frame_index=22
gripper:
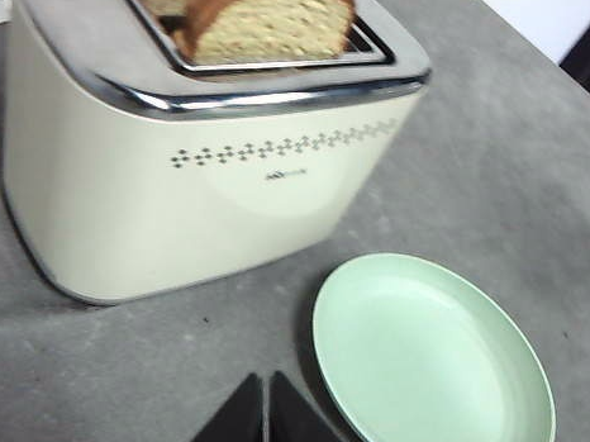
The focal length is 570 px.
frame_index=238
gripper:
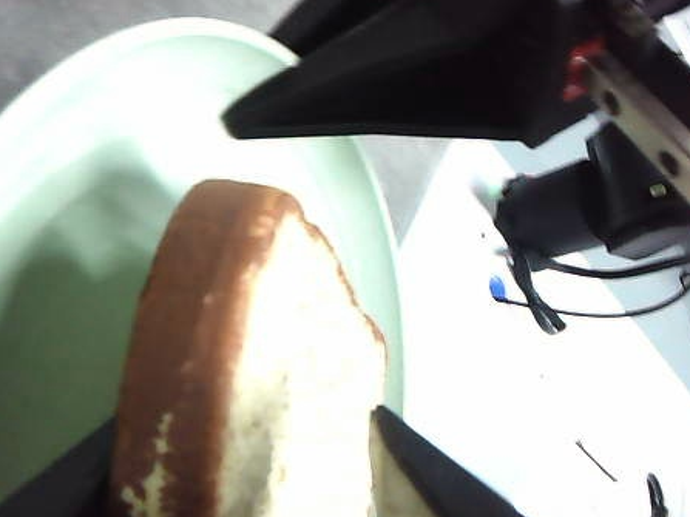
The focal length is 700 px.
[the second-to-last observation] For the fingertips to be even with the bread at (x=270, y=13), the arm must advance twenty-two centimetres.
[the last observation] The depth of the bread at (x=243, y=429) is nine centimetres.
